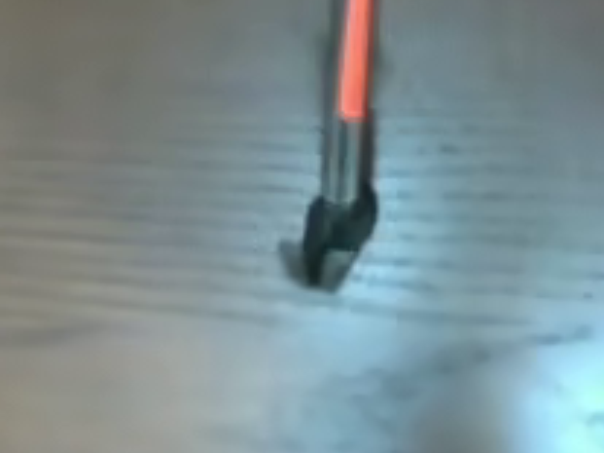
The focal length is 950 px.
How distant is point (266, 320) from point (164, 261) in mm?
34

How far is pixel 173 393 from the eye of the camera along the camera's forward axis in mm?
299

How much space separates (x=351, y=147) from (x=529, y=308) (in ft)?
0.26

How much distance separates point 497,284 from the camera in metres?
0.27

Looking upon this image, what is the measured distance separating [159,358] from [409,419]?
0.08 m

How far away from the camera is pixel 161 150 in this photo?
26.6 centimetres

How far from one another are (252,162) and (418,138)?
46mm

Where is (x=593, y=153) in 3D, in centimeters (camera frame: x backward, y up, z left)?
(-25.1, 2.0, -7.9)

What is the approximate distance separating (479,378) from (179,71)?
0.12 m

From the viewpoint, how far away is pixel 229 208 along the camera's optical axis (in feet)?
0.89

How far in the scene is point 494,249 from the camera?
0.27 m

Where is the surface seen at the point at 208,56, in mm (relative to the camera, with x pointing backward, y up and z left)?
(-254, 46, 25)

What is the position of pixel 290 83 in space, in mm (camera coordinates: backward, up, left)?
(-253, 39, 3)

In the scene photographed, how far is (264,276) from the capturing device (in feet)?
0.91

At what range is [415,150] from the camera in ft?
0.84

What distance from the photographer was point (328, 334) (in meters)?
0.28

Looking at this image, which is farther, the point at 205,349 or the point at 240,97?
the point at 205,349

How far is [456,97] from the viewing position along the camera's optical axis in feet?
0.82

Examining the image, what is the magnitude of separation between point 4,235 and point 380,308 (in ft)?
0.37
